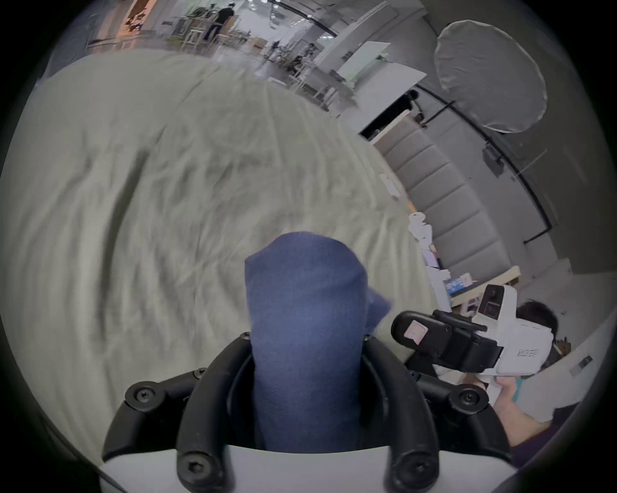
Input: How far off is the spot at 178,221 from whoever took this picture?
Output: 15.8 centimeters
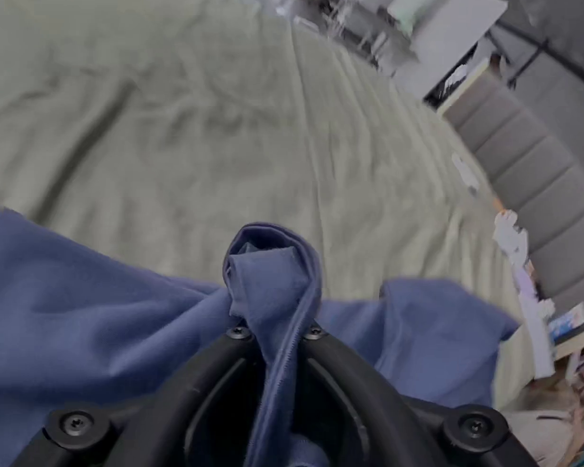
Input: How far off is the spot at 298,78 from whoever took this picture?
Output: 39.3 centimeters
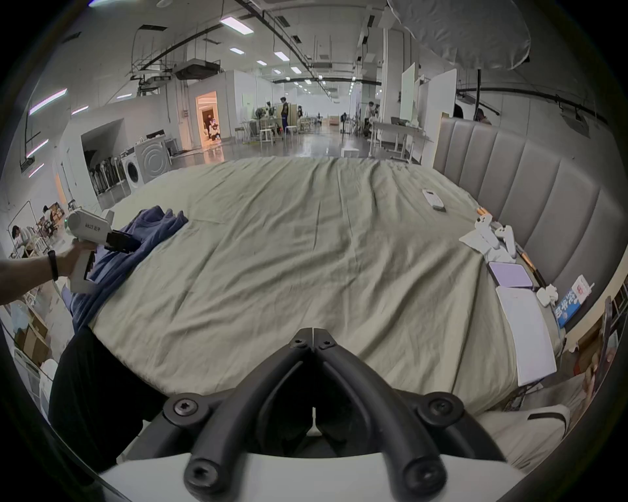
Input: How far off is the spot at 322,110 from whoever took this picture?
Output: 578.2 centimeters
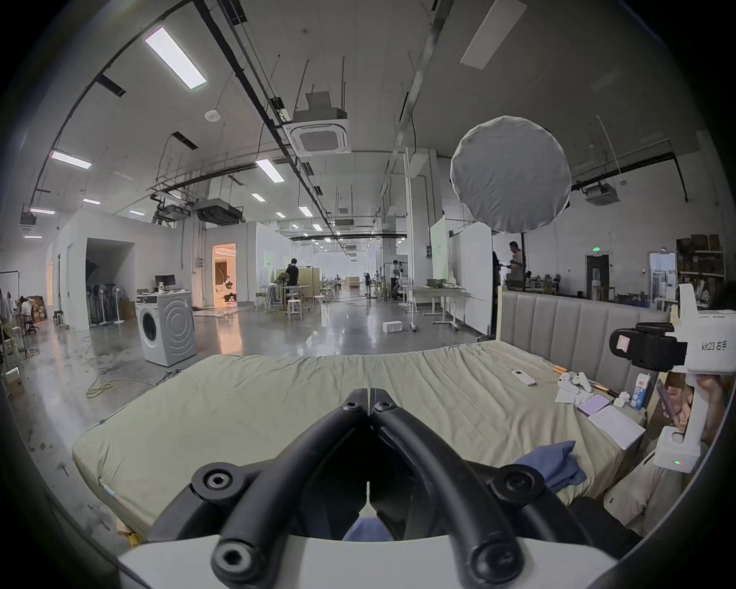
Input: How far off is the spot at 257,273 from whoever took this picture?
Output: 684.4 centimeters
